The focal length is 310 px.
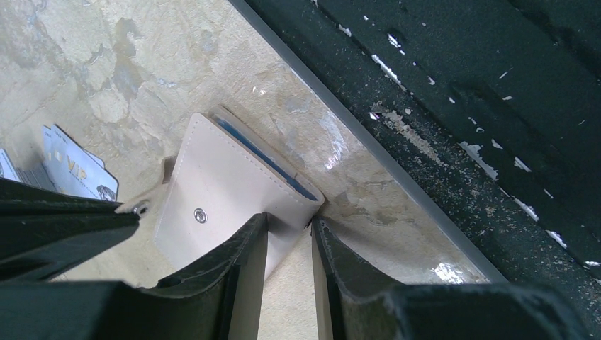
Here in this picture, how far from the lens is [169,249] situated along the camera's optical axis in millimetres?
194

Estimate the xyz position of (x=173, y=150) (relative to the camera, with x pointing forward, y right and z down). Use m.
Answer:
(0.189, -0.082, -0.014)

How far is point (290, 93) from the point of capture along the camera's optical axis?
140mm

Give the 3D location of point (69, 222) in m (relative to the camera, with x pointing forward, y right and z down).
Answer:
(0.128, -0.100, 0.021)

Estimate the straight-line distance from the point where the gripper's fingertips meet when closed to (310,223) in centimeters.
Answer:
1.2

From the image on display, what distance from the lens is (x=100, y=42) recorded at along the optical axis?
0.193 metres

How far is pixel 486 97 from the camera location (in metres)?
0.101

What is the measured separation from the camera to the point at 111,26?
0.185 metres

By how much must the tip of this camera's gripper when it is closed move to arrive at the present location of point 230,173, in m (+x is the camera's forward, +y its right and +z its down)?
(0.004, -0.029, -0.024)

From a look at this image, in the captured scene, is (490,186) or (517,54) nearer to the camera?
(517,54)

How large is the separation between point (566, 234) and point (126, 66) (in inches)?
9.24

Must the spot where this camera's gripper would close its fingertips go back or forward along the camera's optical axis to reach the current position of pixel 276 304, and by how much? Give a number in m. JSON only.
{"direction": "forward", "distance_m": 0.036}

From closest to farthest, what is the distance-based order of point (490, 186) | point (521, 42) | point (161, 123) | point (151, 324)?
point (151, 324) → point (521, 42) → point (490, 186) → point (161, 123)

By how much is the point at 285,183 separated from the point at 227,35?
0.078 m

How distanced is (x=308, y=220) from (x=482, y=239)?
0.074 meters

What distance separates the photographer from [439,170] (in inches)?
4.82

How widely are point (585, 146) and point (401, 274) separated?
0.083 metres

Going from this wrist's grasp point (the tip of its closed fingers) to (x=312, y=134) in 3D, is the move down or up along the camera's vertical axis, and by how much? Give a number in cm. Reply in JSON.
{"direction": "up", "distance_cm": 4.2}

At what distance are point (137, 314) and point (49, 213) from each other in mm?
125

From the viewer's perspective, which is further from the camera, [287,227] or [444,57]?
[287,227]

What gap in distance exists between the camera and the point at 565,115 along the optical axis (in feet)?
0.305

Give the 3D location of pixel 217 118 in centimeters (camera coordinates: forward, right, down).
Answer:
(15.6, -4.5, -2.8)

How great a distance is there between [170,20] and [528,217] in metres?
0.190

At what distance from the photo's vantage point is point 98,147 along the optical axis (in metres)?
0.230

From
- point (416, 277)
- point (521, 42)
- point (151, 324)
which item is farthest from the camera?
point (416, 277)

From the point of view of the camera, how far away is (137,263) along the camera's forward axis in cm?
25.0

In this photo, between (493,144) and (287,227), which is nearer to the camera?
(493,144)
